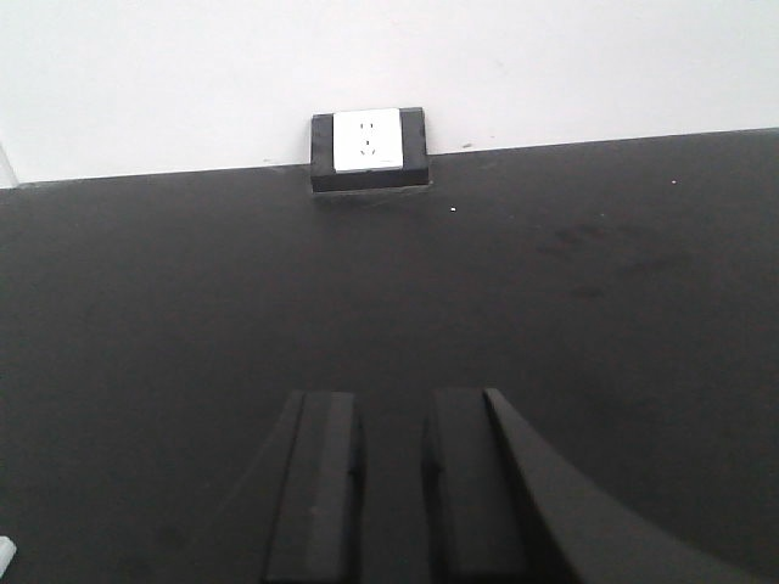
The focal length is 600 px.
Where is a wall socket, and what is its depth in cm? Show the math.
Pixel: (369, 134)
Endpoints: (332, 143), (402, 138)
Size in pixels = sqrt((402 - 332)**2 + (143 - 138)**2) = 70 px
Physical size ~ 8.9 cm
Depth = focal length * physical size / size in pixels = 600 * 8.9 / 70 = 76.3 cm
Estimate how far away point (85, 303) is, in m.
0.60
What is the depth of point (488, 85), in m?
0.77
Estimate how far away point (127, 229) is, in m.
0.72
